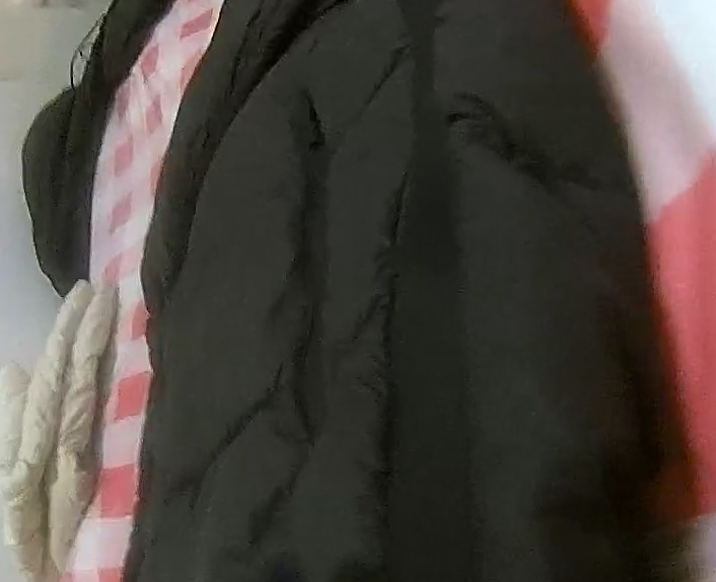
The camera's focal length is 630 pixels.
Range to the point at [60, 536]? About 25.9in.
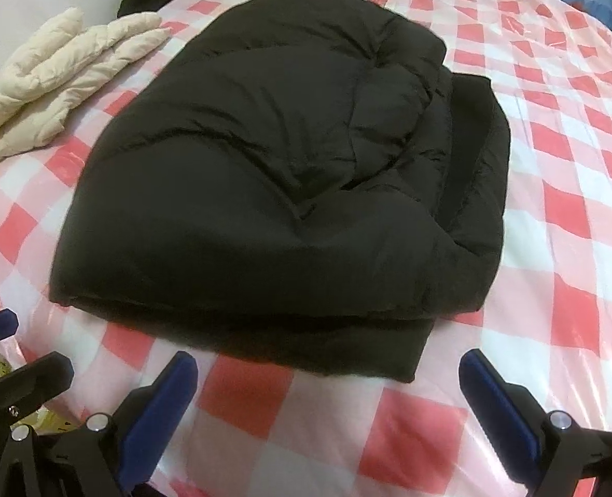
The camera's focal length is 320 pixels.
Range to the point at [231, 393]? About 7.3in.
